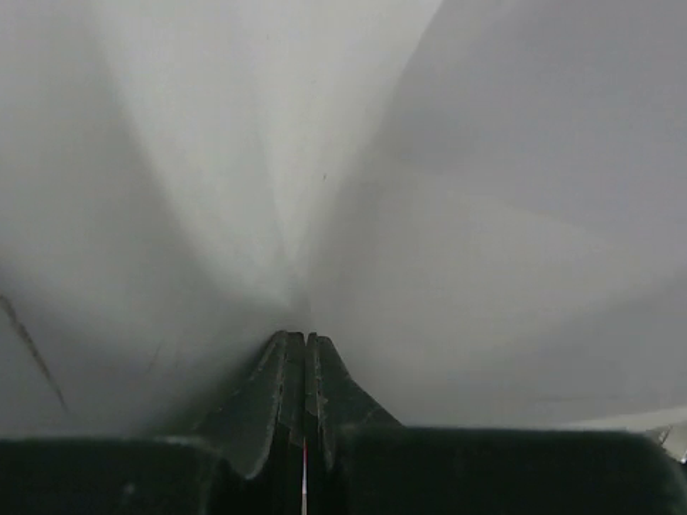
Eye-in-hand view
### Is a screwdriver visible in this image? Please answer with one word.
No

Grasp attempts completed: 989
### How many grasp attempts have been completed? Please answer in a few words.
989 grasp attempts

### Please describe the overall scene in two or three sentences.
A pale white or grey surface, resembling cloth with soft folds and shadows, fills most of the view. The dark fingers of a gripper rise from the bottom edge and meet near the centre. A dark streak is visible on the surface at the left.

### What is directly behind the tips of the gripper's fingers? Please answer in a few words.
A pale, cloth-like surface.

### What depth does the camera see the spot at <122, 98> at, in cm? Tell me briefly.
The spot at <122, 98> is at a depth of 8.7 centimetres.

